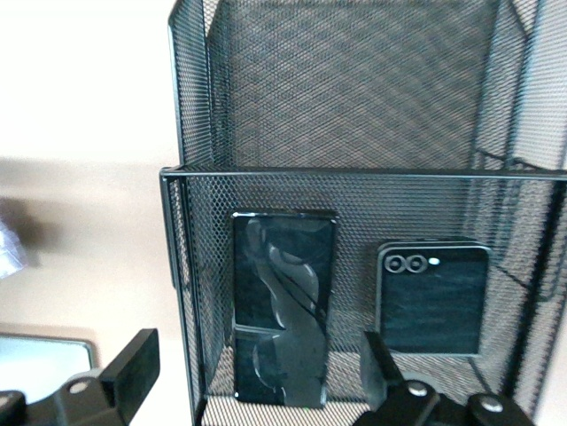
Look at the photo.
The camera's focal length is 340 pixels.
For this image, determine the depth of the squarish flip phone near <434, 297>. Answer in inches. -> 8.8in
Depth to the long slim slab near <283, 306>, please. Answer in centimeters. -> 23.8cm
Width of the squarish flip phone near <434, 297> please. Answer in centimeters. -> 7.0cm
